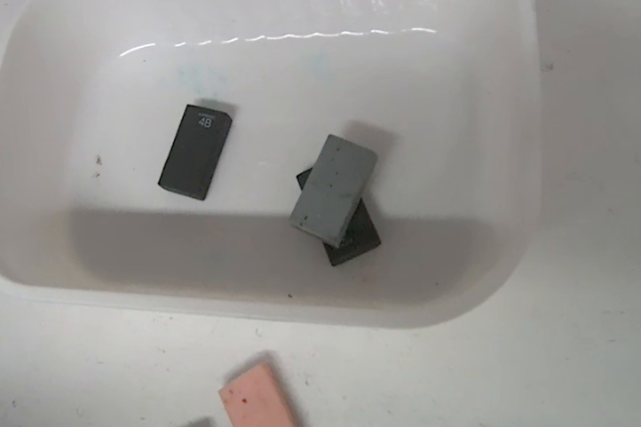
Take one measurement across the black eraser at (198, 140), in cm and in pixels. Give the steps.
Real size ≈ 4.5 cm
Edge pixels: (180, 194), (210, 108)
Size in the image = √((210 − 180)² + (194 − 108)²) = 91 px
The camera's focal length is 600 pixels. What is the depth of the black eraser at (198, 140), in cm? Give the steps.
Depth = focal length × real size / size in the image = 600 × 4.5 / 91 = 29.7 cm
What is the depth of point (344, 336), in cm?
27.4
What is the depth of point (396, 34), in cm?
30.7
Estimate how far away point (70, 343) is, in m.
0.310
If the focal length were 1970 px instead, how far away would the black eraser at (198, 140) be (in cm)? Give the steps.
Depth = focal length × real size / size in the image = 1970 × 4.5 / 91 = 97.4 cm
